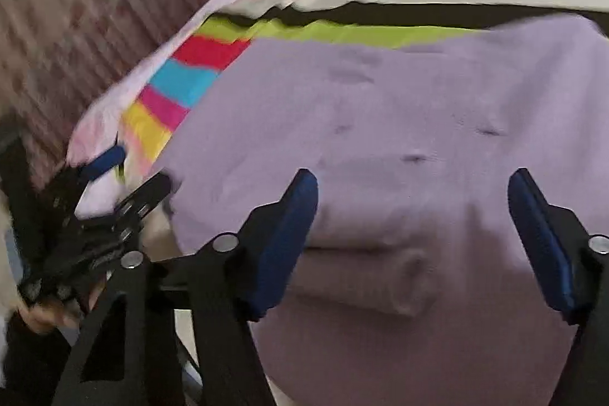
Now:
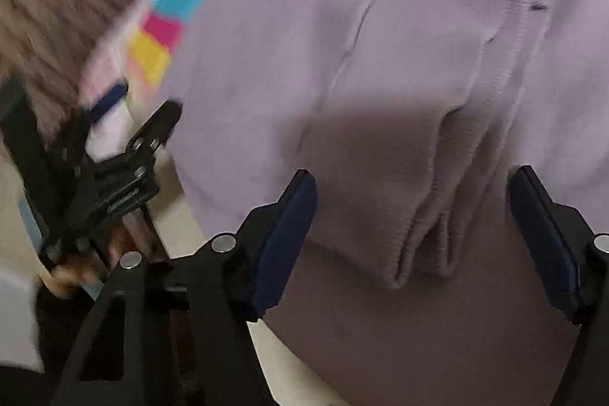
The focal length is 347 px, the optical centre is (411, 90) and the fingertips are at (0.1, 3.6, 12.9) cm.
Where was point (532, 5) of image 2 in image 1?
[486, 130]
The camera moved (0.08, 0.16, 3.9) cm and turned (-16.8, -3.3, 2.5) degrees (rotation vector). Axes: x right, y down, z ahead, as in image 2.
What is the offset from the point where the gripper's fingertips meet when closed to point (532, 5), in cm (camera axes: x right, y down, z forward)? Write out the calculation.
Match in image 1: (486, 130)
Lens distortion: too large to triangulate
Estimated depth ≈ 12.9 cm
Right of the camera ≈ 4.8 cm
Down from the camera ≈ -3.4 cm
Offset = (right, down, depth) − fingertips = (4.8, -3.4, 12.9) − (0.1, 3.6, 12.9) = (4.7, -7.0, 0.0) cm
Between the fingers? no
